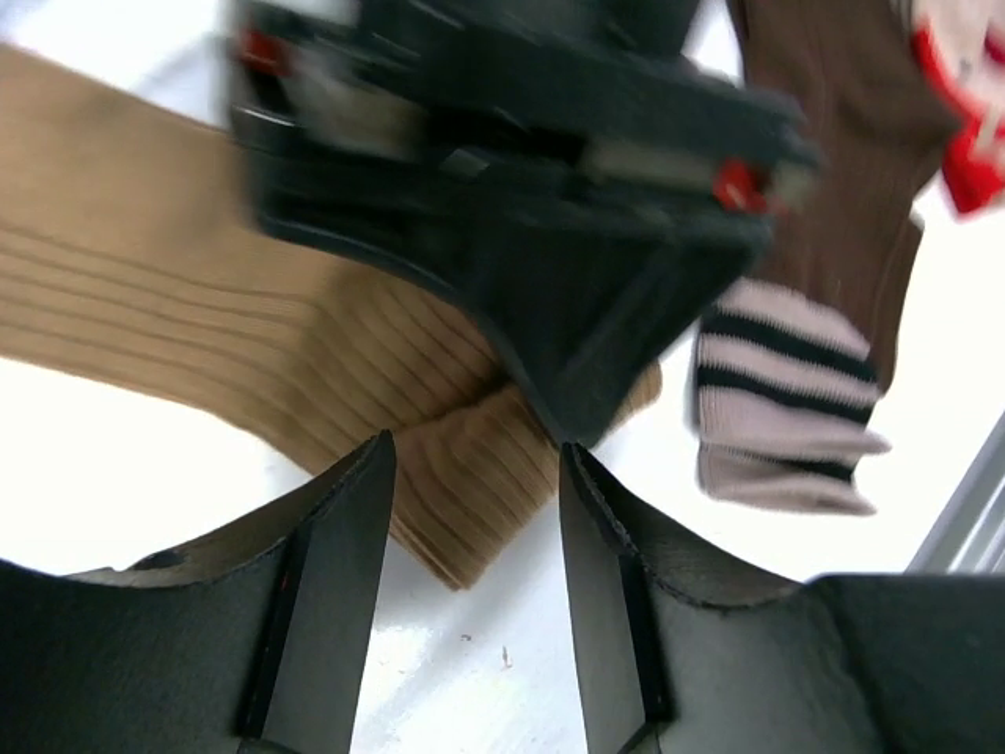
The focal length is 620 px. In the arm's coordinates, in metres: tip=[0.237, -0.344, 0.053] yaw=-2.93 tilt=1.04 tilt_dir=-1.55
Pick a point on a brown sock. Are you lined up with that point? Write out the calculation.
Brown sock: at (142, 283)
Spot straight below the gripper: (457, 454)
Offset right in the image ≈ -0.083 m
Offset up in the image ≈ 0.043 m
Image right, in the arm's axes = (cos(yaw), sin(yaw)) = (cos(-2.93), sin(-2.93)) = (-0.978, -0.210)
Image up, in the arm's axes = (-sin(yaw), cos(yaw)) = (0.210, -0.978)
Move = offset right * image right + offset up * image up = -0.083 * (-0.978, -0.210) + 0.043 * (0.210, -0.978) = (0.090, -0.025) m
New position = tip + move = (0.237, -0.344) + (0.090, -0.025) = (0.327, -0.369) m
Length of the move = sqrt(0.090^2 + (-0.025)^2) = 0.093 m
Lined up (within 0.02 m)? 0.093 >= 0.02, so no
